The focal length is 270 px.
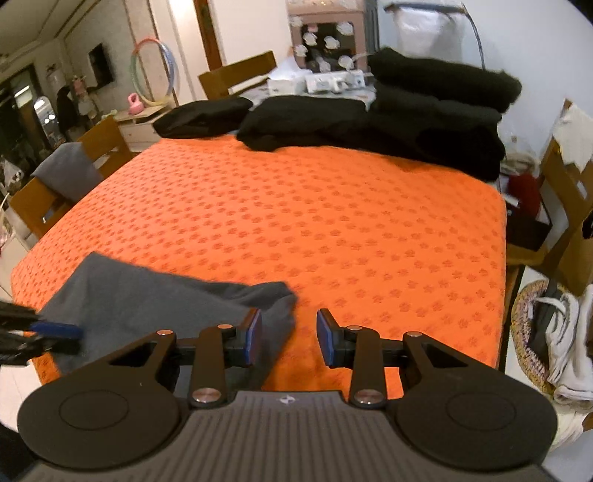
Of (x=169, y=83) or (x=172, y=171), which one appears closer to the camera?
(x=172, y=171)

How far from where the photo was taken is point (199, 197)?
0.445 m

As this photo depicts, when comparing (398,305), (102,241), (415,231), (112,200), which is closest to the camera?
(398,305)

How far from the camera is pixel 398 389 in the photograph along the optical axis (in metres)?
0.187

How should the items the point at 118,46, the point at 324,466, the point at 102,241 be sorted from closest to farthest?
the point at 324,466 → the point at 102,241 → the point at 118,46

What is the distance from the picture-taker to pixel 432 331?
0.236 metres

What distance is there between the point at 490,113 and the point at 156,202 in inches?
23.06

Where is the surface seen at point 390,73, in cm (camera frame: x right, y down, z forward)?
(16.6, -28.3, 36.0)

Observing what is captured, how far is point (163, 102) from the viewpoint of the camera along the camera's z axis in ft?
9.525

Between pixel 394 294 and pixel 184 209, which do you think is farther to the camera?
pixel 184 209

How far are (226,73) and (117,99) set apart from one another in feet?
12.752

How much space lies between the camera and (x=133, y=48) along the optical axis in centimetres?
253.1

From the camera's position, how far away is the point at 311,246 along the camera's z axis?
0.336m

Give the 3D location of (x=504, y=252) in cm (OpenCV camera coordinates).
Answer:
(29.5, 0.4, 29.2)

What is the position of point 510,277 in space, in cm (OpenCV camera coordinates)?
(65.3, 8.0, 62.0)

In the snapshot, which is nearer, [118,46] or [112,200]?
[112,200]

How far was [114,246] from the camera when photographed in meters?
0.391

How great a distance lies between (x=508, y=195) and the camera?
25.29 inches

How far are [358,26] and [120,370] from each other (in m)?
1.019

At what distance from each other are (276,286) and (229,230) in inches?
5.51

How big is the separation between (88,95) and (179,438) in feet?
17.744

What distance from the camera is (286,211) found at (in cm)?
39.2

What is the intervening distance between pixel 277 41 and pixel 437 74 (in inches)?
40.75
